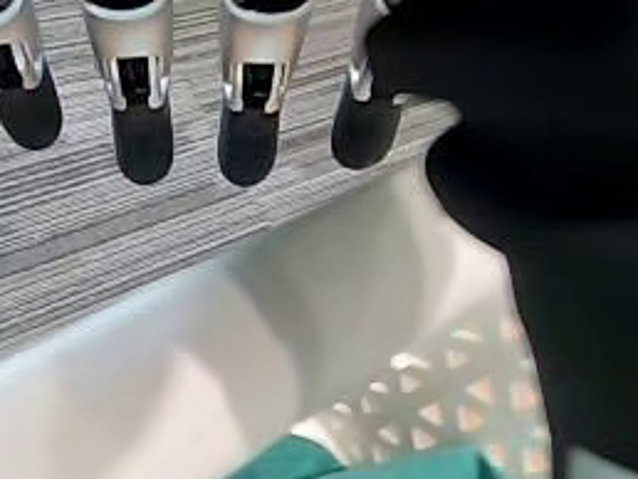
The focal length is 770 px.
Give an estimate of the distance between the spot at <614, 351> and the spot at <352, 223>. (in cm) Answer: About 7 centimeters, straight-line.
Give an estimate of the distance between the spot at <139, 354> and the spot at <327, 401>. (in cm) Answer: About 3 centimeters, straight-line.
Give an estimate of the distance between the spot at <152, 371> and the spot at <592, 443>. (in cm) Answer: About 6 centimeters, straight-line.
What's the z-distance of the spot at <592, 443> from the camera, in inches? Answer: Roughly 3 inches.
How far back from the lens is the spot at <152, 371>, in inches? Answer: The camera is 4 inches from the spot at <152, 371>.
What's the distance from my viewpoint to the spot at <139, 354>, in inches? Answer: The spot at <139, 354> sits about 4 inches away.
